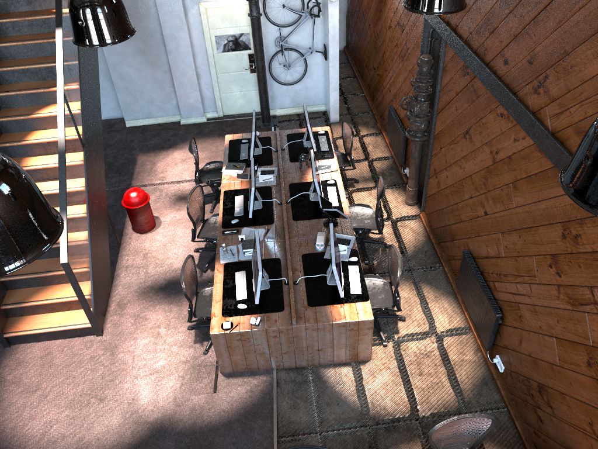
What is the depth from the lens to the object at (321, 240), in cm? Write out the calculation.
Edge pixels: (321, 231), (319, 251)
Physical size across the line of sight ≈ 24.2 cm
Size in the image = √((321 − 319)² + (251 − 231)²) = 20 px
Focal length ≈ 520 px
Depth = focal length × physical size / size in the image = 520 × 24.2 / 20 = 629.2 cm
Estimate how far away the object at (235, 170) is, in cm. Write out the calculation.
Edge pixels: (222, 169), (244, 169)
Physical size across the line of sight ≈ 33.4 cm
Size in the image = 244 − 222 = 22 px
Depth = focal length × physical size / size in the image = 520 × 33.4 / 22 = 789.5 cm
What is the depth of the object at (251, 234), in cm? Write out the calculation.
Edge pixels: (241, 232), (265, 235)
Physical size across the line of sight ≈ 31.2 cm
Size in the image = √((265 − 241)² + (235 − 232)²) = 24 px
Depth = focal length × physical size / size in the image = 520 × 31.2 / 24 = 676.0 cm
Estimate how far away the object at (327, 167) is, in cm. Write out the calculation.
Edge pixels: (316, 168), (337, 164)
Physical size across the line of sight ≈ 32.3 cm
Size in the image = √((337 − 316)² + (168 − 164)²) = 21 px
Depth = focal length × physical size / size in the image = 520 × 32.3 / 21 = 799.8 cm
